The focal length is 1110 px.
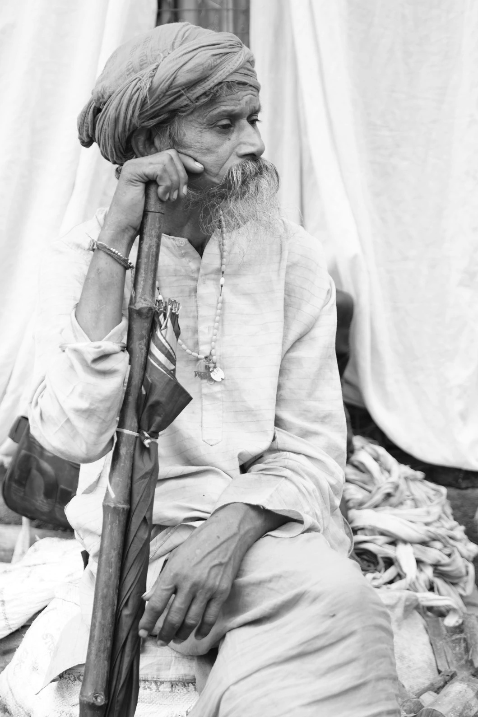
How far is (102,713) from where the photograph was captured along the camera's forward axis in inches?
83.6

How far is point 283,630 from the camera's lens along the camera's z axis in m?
2.08

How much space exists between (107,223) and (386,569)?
61.4 inches

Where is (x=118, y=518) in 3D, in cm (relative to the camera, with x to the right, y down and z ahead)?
(-23, 31, 214)

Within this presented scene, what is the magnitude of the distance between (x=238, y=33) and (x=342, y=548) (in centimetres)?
219

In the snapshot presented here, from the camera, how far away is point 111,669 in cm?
215

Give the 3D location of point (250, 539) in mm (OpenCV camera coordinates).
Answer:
(23, 372, 2259)

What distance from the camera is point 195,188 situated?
2.47 m

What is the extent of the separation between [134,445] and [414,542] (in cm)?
145

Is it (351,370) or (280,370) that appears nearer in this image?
(280,370)

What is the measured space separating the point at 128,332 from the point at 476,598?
191 cm

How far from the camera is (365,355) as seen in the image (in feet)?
12.3

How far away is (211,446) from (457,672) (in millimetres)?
999

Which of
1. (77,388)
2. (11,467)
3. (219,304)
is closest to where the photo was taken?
(77,388)

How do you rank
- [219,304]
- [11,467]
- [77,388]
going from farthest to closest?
1. [11,467]
2. [219,304]
3. [77,388]

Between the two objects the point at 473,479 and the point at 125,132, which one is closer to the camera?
the point at 125,132

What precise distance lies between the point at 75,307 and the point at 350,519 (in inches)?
56.5

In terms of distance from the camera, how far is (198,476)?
2.49 metres

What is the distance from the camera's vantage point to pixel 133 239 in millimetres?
2271

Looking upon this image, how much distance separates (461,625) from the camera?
128 inches

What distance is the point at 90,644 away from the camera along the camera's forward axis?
214cm

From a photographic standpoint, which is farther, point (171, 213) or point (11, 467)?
point (11, 467)

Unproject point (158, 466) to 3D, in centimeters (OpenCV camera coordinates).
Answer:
(-16, 22, 221)
